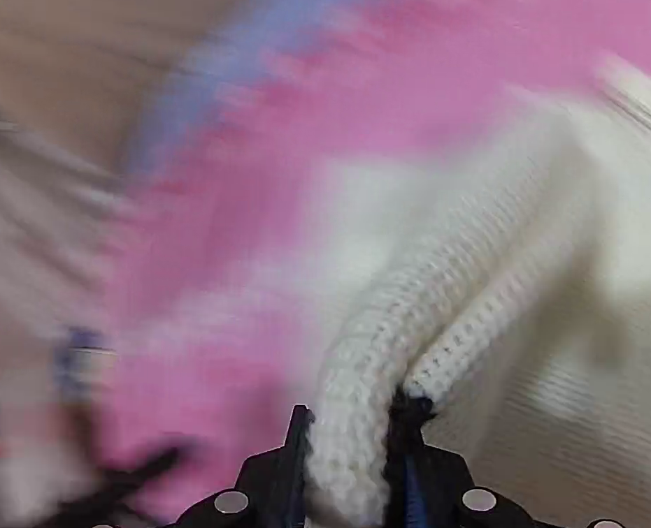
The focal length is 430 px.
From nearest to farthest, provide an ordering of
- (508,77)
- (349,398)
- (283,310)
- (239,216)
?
(349,398) → (508,77) → (283,310) → (239,216)

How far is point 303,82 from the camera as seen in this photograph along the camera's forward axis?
18.33 inches

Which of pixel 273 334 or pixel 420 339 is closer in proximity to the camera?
pixel 420 339

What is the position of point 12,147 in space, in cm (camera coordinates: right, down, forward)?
(-64.7, -26.2, 69.7)

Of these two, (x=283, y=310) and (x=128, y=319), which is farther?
(x=128, y=319)

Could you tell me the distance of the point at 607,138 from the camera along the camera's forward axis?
0.640 feet

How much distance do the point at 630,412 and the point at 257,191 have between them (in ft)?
1.32

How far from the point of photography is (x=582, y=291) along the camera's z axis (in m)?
0.18

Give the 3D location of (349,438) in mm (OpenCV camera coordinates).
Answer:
(6, 42, 97)

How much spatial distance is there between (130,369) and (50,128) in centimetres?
50.6

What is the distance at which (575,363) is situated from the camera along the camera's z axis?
6.80 inches

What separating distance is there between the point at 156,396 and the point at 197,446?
13.4 cm

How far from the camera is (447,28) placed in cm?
32.6

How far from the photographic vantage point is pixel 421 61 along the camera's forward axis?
336 millimetres

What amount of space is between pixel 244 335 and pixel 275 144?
0.21 meters

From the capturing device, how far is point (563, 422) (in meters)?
0.17

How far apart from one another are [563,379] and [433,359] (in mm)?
107

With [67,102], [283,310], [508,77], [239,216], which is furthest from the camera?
[67,102]

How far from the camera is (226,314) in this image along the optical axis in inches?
16.69

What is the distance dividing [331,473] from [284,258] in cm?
29.3

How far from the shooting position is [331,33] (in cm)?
45.6

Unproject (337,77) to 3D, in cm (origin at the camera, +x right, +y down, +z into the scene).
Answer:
(1.0, -19.6, 41.9)

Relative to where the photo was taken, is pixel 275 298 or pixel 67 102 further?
pixel 67 102
